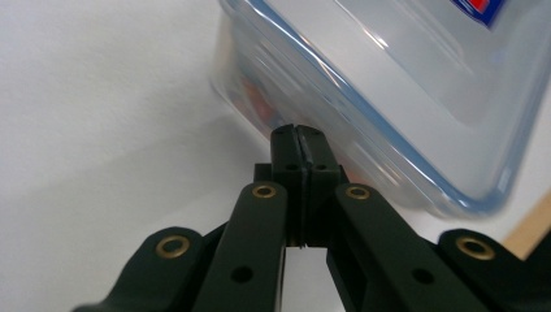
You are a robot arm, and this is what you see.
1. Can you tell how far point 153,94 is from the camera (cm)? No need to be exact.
~14 cm
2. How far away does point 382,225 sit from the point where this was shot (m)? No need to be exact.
~0.06 m
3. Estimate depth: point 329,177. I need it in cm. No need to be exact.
~8 cm
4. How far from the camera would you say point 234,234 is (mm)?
~63 mm
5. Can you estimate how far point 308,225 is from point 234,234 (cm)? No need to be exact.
~3 cm
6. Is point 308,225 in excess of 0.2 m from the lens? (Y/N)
N
